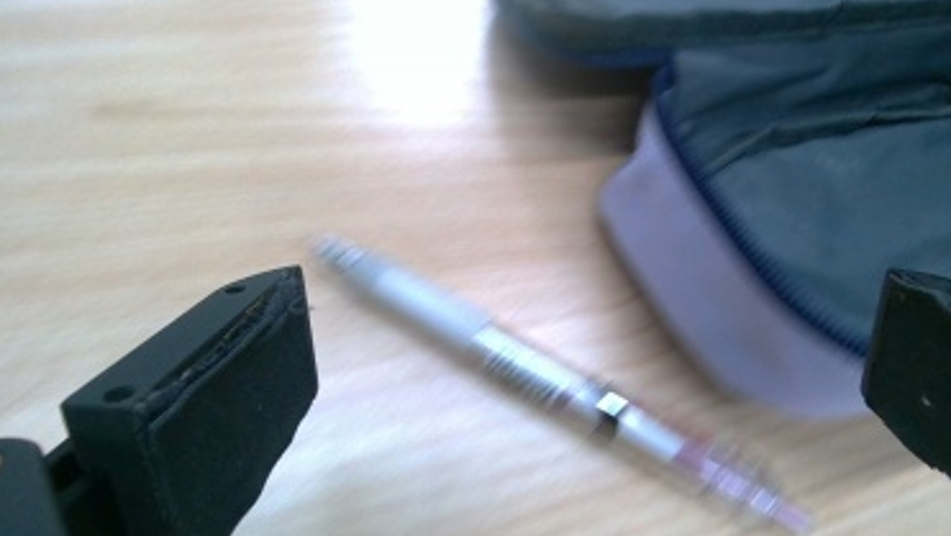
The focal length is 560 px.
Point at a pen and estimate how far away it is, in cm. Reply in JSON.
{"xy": [444, 316], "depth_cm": 14.5}
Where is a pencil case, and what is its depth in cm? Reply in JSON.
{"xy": [857, 137], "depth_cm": 21.9}
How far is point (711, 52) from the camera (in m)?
0.18
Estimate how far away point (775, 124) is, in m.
0.20
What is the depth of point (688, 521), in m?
0.14
